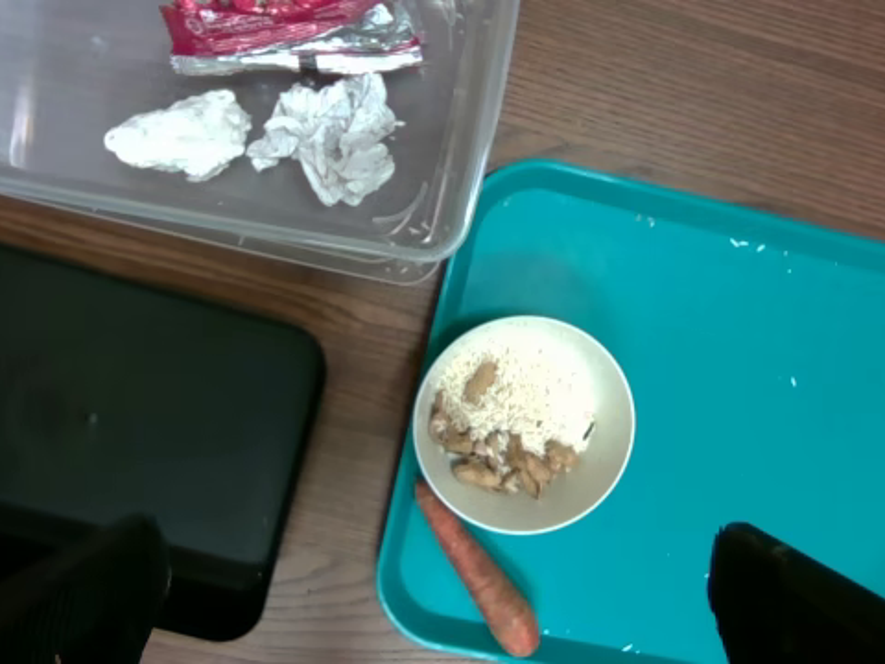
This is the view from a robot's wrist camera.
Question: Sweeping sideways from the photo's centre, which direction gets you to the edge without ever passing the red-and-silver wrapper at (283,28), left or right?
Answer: right

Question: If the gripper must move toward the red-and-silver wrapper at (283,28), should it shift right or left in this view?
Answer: left

